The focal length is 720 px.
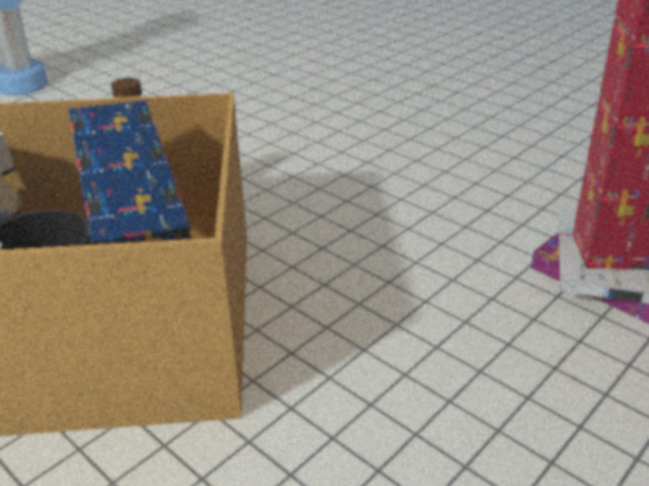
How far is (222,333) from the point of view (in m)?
0.528

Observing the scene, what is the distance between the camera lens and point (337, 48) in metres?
1.305

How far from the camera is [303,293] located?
0.709 metres

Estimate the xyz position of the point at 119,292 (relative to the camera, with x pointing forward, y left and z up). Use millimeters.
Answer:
(501, 141, -34)

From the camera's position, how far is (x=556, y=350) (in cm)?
63.5

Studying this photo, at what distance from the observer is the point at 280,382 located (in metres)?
0.611

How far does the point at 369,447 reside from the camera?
55.3 cm

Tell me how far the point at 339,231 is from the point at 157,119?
0.759 ft

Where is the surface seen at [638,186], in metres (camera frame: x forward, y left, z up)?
(0.625, -0.276, 0.050)

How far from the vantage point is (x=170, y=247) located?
0.483m

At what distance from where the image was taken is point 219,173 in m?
0.742

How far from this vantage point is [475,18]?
1444 mm

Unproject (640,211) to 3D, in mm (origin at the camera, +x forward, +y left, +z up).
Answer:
(640, -283, 28)
